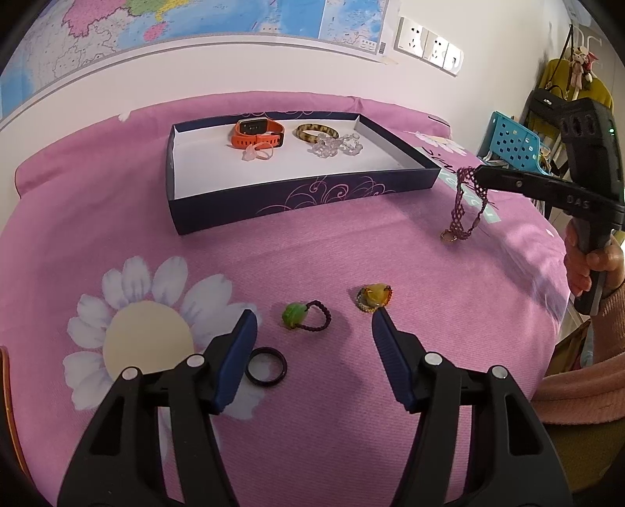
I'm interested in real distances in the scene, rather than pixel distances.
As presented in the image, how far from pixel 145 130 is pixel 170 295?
0.314 meters

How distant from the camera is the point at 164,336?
111 millimetres

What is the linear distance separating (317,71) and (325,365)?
0.460 m

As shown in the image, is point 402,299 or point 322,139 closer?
point 402,299

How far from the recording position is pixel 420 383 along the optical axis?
6.6 centimetres

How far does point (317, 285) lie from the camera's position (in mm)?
155

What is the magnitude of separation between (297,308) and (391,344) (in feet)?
0.190

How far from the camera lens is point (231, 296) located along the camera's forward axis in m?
0.139

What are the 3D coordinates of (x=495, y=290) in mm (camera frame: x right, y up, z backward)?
(172, -36, -178)

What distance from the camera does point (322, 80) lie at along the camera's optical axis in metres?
0.372

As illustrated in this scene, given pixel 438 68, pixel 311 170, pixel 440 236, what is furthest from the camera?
pixel 438 68

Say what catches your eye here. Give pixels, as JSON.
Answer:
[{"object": "watch", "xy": [256, 133]}, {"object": "purple chain", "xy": [465, 211]}]

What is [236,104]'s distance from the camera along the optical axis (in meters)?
0.327

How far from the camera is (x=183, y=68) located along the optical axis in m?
0.252

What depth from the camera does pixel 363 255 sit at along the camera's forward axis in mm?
180

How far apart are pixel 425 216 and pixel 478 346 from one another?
0.473 feet

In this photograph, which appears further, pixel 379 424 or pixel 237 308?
pixel 237 308

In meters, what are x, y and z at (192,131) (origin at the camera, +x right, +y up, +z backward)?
(-0.159, 0.159, -0.257)
